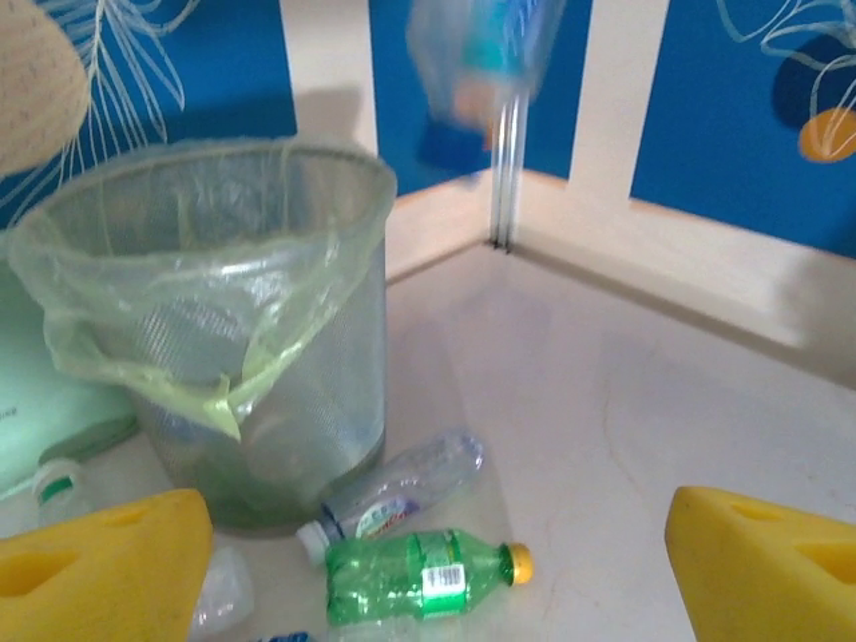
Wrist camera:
### wondering how long the green bottle at (435, 574) is
A. 0.338m
B. 0.157m
B.

